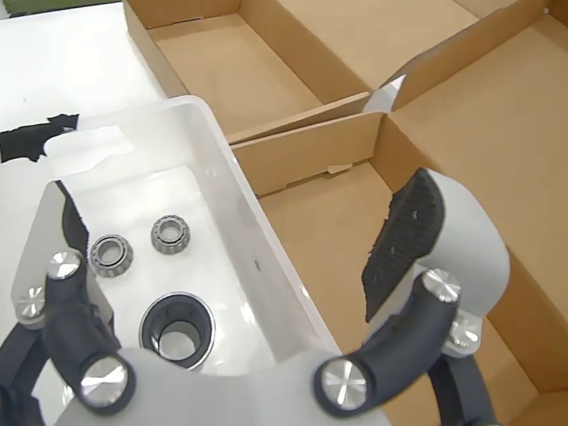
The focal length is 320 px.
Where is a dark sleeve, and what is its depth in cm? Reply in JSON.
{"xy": [176, 329], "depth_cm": 27.6}
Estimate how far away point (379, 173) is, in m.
0.386
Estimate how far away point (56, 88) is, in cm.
42.0
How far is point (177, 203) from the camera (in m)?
0.345
